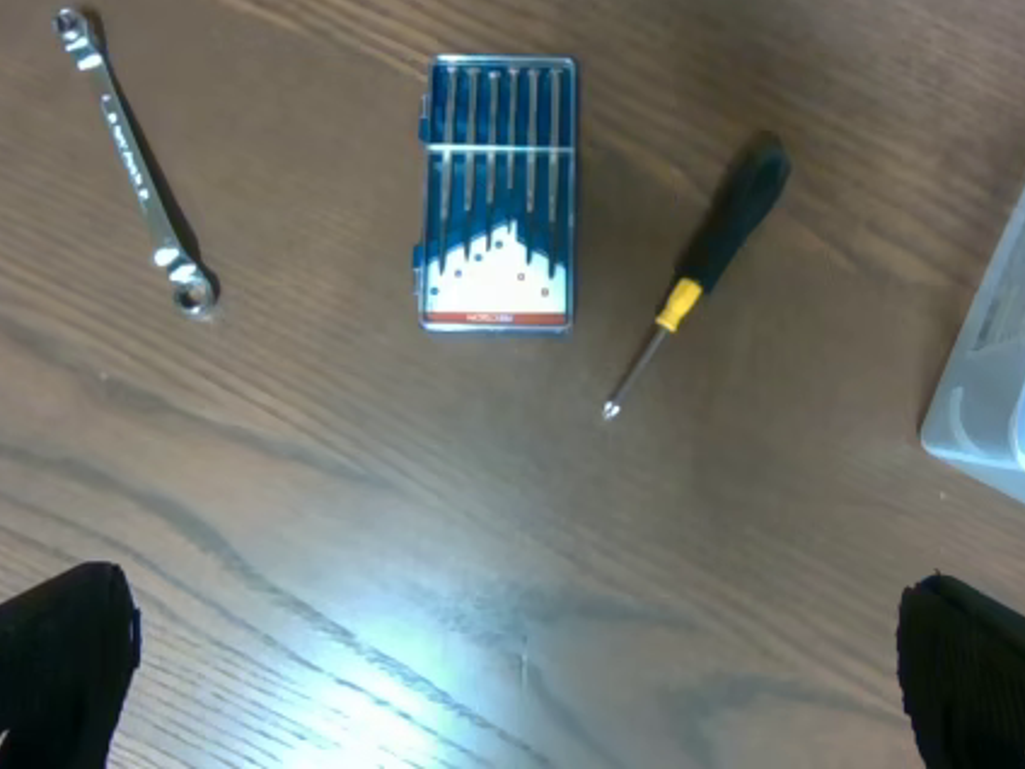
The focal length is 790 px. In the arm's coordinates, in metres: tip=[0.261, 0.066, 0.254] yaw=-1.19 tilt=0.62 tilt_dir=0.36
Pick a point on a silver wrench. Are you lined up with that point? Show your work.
Silver wrench: at (194, 296)
Going straight down, the gripper lands at: (509, 503)
Gap right in the image ≈ -0.149 m
Gap up in the image ≈ 0.095 m
Image right, in the arm's axes = (cos(yaw), sin(yaw)) = (cos(-1.19), sin(-1.19)) = (0.372, -0.928)
Image up, in the arm's axes = (-sin(yaw), cos(yaw)) = (0.928, 0.372)
Move = gap right * image right + gap up * image up = -0.149 * (0.372, -0.928) + 0.095 * (0.928, 0.372) = (0.033, 0.174) m
Target = tip + move = (0.261, 0.066) + (0.033, 0.174) = (0.294, 0.240) m
Distance to move = sqrt(0.033^2 + 0.174^2) = 0.177 m
Lined up (within 0.02 m)? 0.177 >= 0.02, so no
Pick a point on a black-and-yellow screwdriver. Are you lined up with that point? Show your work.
Black-and-yellow screwdriver: at (760, 175)
Going straight down, the gripper lands at: (509, 503)
Gap right in the image ≈ 0.119 m
Gap up in the image ≈ 0.156 m
Image right, in the arm's axes = (cos(yaw), sin(yaw)) = (cos(-1.19), sin(-1.19)) = (0.372, -0.928)
Image up, in the arm's axes = (-sin(yaw), cos(yaw)) = (0.928, 0.372)
Move = gap right * image right + gap up * image up = 0.119 * (0.372, -0.928) + 0.156 * (0.928, 0.372) = (0.189, -0.052) m
Target = tip + move = (0.261, 0.066) + (0.189, -0.052) = (0.450, 0.014) m
Distance to move = sqrt(0.189^2 + (-0.052)^2) = 0.196 m
Lined up (within 0.02 m)? 0.196 >= 0.02, so no
